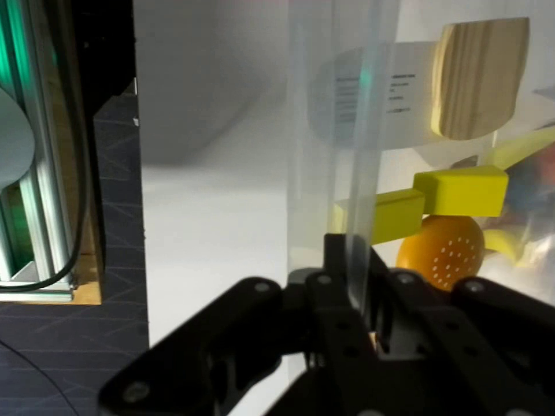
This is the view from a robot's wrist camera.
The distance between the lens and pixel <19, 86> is 470 millimetres.
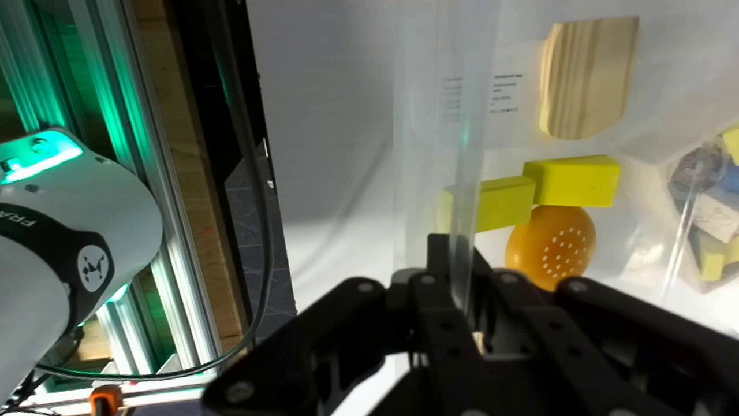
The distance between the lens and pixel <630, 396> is 74 millimetres.
